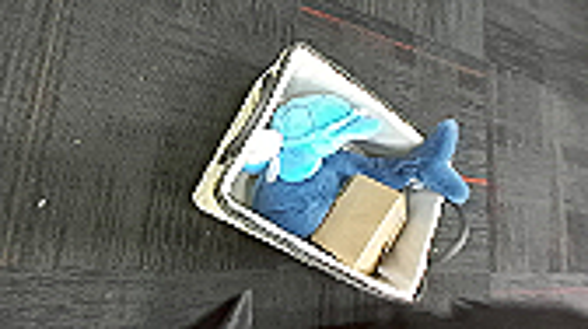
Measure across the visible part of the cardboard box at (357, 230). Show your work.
Actual size ≈ 13.1 cm
Edges: (341, 257), (386, 186)
Size in the image = √((386 − 341)² + (257 − 186)²) = 84 px
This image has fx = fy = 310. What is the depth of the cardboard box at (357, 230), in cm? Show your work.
Depth = focal length × actual size / size in the image = 310 × 13.1 / 84 = 48.3 cm
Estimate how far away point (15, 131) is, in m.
0.470
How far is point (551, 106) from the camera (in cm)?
108.7
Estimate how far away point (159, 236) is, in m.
0.535
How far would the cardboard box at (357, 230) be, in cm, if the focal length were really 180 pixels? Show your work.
Depth = focal length × actual size / size in the image = 180 × 13.1 / 84 = 28.1 cm
